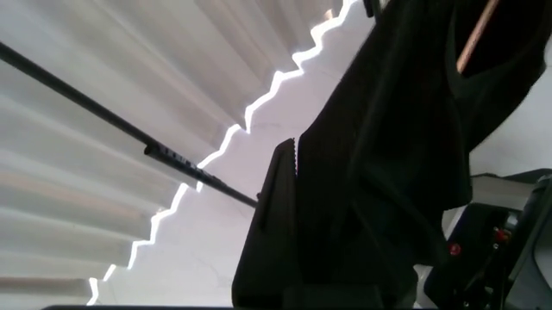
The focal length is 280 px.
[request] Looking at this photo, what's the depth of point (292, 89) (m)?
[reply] 1.492 metres.
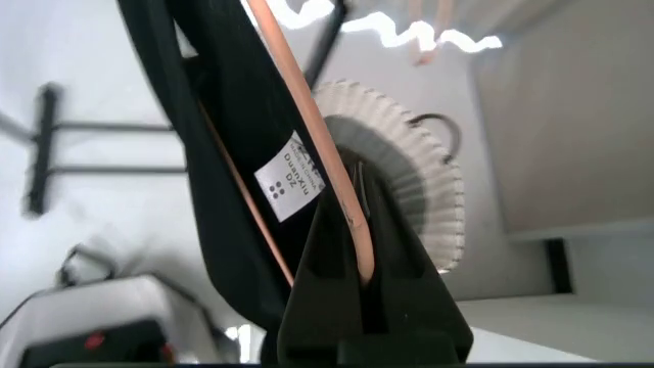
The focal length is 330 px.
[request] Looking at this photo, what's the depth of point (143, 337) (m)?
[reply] 0.755 metres.
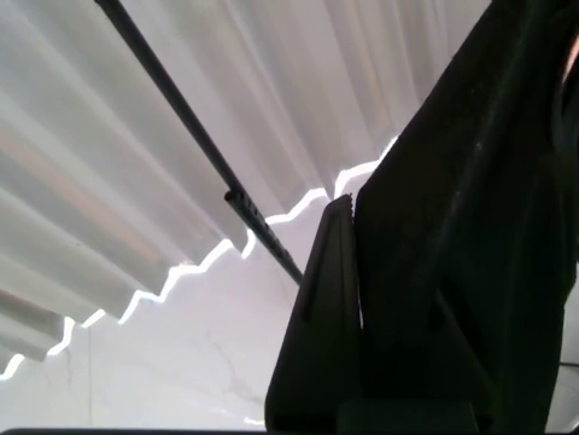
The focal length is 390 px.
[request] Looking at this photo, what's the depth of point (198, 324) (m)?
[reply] 1.447 metres.
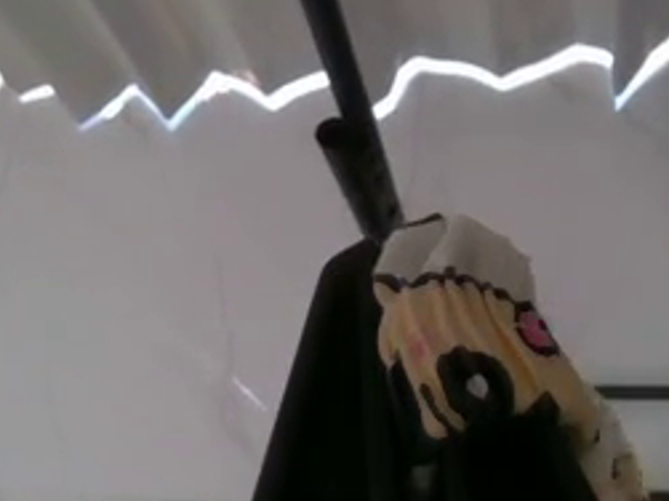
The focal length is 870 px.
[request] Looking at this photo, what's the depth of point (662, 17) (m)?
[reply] 1.288 metres.
